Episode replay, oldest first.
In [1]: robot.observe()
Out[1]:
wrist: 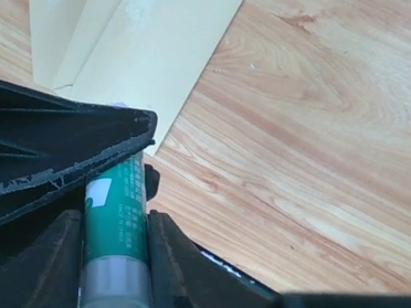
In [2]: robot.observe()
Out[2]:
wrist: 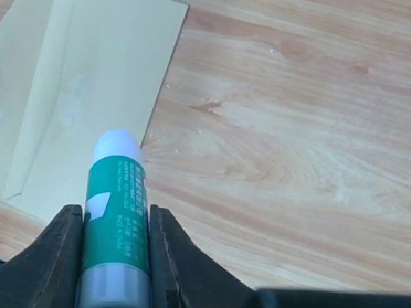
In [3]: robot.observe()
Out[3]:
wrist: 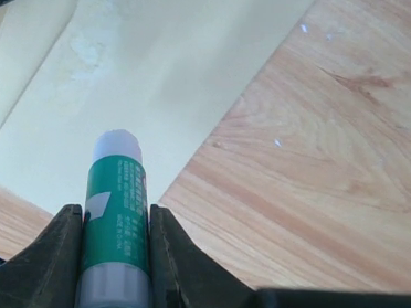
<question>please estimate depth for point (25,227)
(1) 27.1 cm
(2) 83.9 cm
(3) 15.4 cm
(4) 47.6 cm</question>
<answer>1</answer>
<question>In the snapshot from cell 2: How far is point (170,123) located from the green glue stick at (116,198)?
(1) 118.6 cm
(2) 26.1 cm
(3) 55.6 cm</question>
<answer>2</answer>
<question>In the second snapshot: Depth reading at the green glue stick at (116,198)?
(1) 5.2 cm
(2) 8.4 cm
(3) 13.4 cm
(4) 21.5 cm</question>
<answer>3</answer>
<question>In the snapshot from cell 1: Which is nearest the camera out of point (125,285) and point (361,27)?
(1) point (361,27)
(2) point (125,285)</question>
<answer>2</answer>
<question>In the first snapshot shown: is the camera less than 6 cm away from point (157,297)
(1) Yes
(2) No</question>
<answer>2</answer>
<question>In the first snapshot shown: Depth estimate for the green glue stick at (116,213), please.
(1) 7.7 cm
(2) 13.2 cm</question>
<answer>2</answer>
